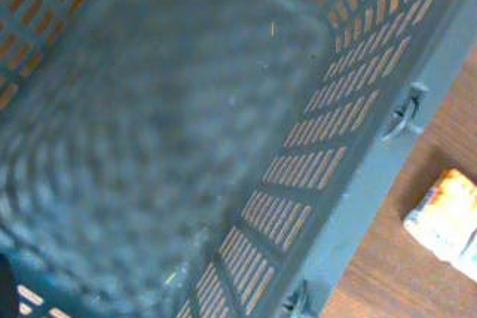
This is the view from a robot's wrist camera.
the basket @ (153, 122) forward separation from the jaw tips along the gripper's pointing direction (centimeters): 34
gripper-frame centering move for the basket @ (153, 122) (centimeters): left by 10 and down by 15
